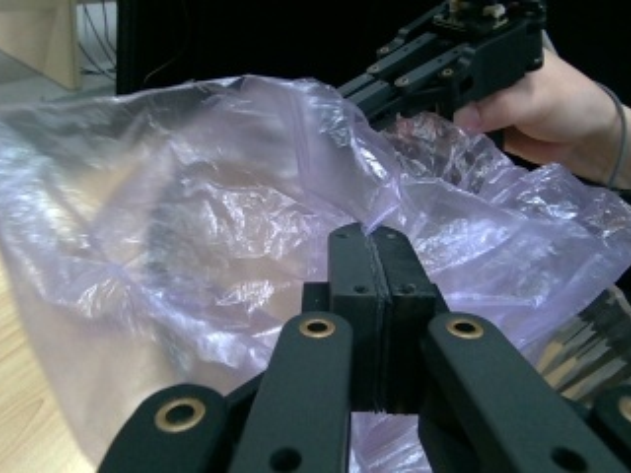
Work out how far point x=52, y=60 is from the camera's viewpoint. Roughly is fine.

180 centimeters

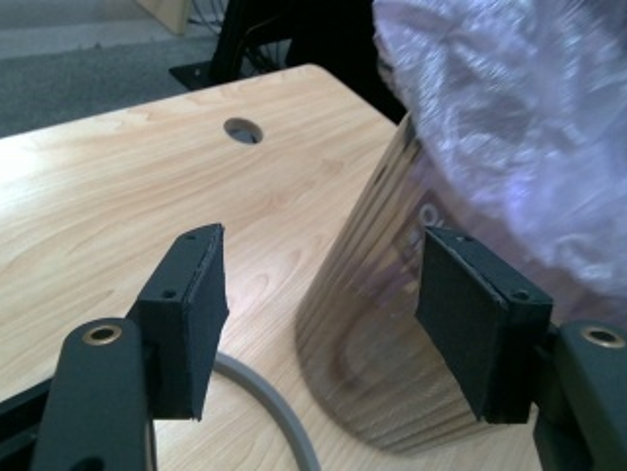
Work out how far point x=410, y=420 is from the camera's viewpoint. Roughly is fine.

28 centimeters

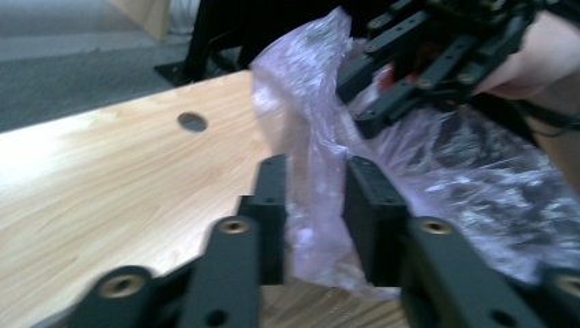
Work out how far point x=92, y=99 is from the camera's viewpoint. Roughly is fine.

132 centimeters

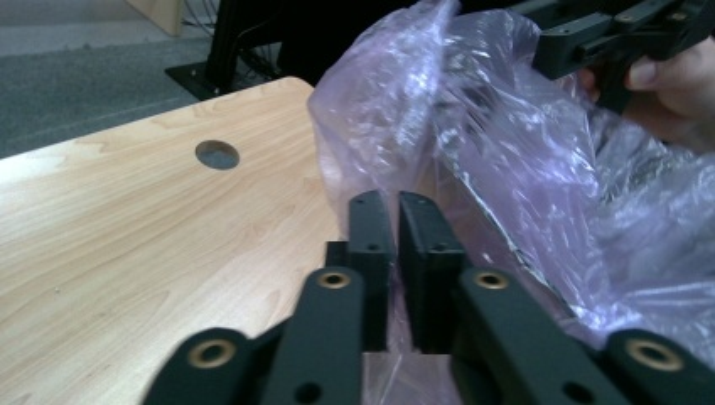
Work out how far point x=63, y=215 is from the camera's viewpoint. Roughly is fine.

30 centimeters

